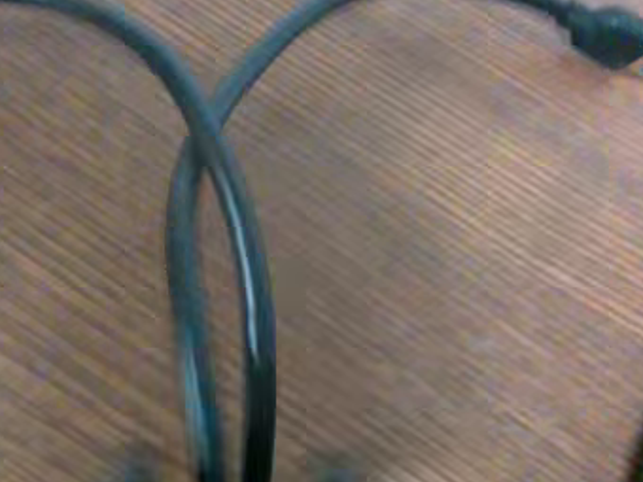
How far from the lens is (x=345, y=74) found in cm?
18.1

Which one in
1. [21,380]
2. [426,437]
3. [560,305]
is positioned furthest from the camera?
[560,305]

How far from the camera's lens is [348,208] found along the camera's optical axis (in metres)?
0.17

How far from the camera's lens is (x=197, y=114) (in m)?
0.16

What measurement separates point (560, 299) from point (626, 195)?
4.2 centimetres

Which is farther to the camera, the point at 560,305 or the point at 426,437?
the point at 560,305

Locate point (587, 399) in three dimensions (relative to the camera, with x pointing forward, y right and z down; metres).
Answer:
(0.165, 0.067, 0.041)

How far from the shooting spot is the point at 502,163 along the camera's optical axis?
184mm

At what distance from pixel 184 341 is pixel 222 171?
0.04 meters

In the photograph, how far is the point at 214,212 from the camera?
0.16m

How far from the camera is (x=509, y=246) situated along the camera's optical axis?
17.5 cm

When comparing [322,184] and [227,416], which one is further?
[322,184]

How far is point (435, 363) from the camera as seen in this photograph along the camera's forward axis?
158 millimetres

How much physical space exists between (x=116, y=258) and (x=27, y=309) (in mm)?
24

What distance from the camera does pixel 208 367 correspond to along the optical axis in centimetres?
14.2

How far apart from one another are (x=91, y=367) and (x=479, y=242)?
4.18 inches

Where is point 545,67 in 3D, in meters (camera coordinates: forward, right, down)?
(0.201, 0.068, -0.053)
